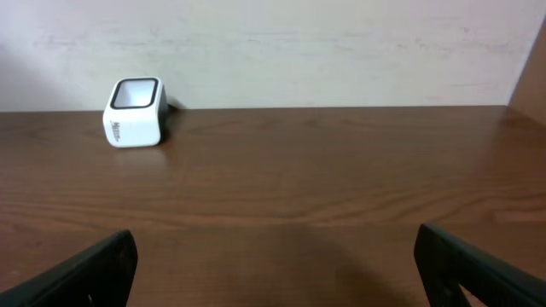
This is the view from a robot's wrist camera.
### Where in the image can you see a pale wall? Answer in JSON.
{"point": [341, 51]}

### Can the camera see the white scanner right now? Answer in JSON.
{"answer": true}

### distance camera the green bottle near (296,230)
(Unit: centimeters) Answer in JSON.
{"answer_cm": null}

